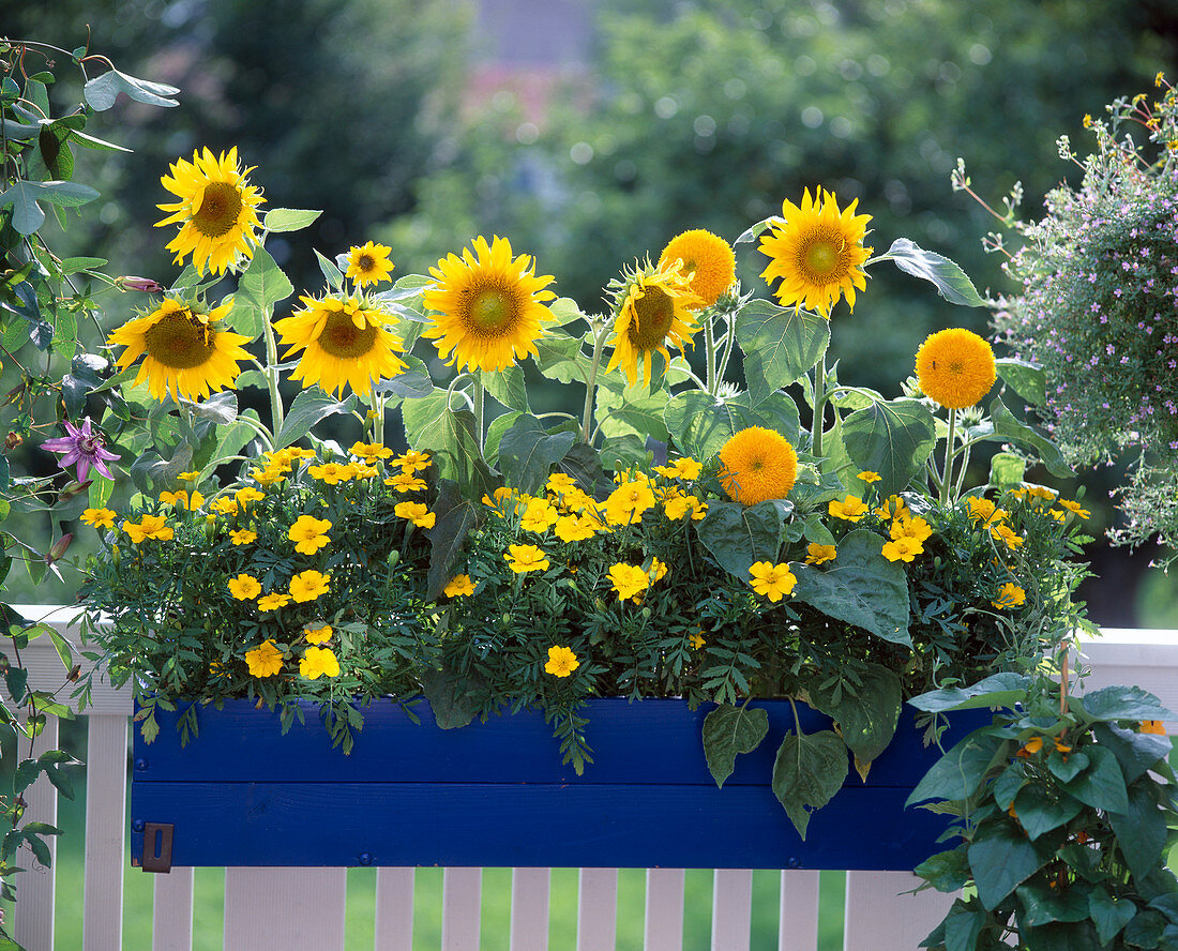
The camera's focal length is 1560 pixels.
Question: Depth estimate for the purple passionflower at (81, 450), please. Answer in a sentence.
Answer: Along the camera's viewing axis, the purple passionflower at (81, 450) is 1.75 metres out.

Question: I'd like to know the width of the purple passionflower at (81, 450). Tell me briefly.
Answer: The width of the purple passionflower at (81, 450) is 0.09 metres.

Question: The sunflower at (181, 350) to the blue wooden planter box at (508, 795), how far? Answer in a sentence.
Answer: Measured in 3D, the distance from the sunflower at (181, 350) to the blue wooden planter box at (508, 795) is 0.60 metres.

